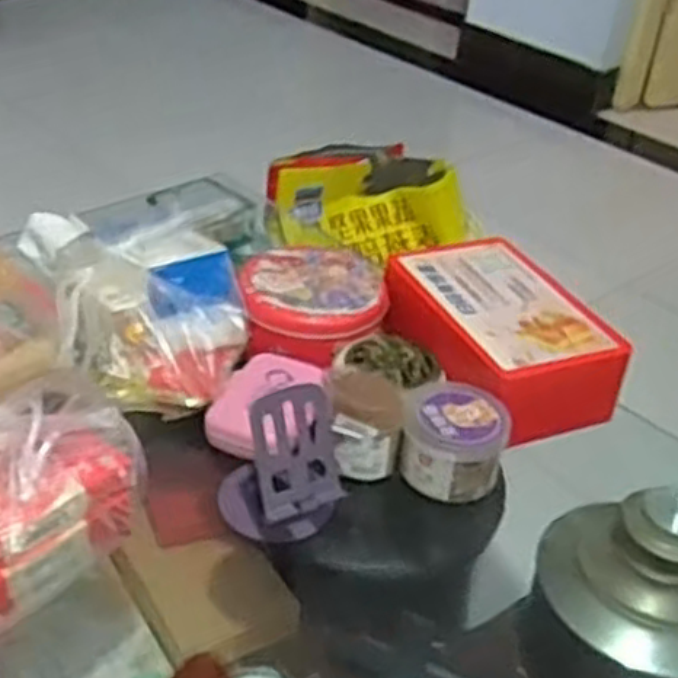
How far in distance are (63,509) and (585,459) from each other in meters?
1.01

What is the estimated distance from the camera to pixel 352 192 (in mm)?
1310

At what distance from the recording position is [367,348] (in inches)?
31.04

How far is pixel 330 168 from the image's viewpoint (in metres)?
1.27

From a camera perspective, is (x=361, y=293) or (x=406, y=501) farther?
(x=361, y=293)

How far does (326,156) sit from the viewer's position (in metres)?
1.31

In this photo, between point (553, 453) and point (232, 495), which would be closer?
point (232, 495)

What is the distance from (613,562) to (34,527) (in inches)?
17.41

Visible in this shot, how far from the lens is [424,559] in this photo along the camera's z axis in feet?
2.58

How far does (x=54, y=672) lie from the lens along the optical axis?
775 millimetres

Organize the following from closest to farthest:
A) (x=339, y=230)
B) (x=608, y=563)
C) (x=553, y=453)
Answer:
(x=608, y=563)
(x=339, y=230)
(x=553, y=453)

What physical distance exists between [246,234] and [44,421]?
46.8 cm

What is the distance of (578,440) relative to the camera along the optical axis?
4.753 feet

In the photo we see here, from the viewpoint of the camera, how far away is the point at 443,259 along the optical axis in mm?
889

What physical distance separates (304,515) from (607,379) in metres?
0.28

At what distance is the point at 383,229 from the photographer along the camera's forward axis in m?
1.33

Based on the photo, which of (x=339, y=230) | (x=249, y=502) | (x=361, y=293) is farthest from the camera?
(x=339, y=230)

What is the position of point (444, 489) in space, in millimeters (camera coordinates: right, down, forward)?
(78, 111, 727)

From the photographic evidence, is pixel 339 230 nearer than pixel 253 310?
No

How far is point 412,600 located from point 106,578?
0.27 m

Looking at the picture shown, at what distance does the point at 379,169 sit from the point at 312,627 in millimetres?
695

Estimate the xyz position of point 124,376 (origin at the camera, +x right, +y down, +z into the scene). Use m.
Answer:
(-0.172, 0.030, 0.777)

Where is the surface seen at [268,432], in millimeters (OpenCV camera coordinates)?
(-48, 63, 658)
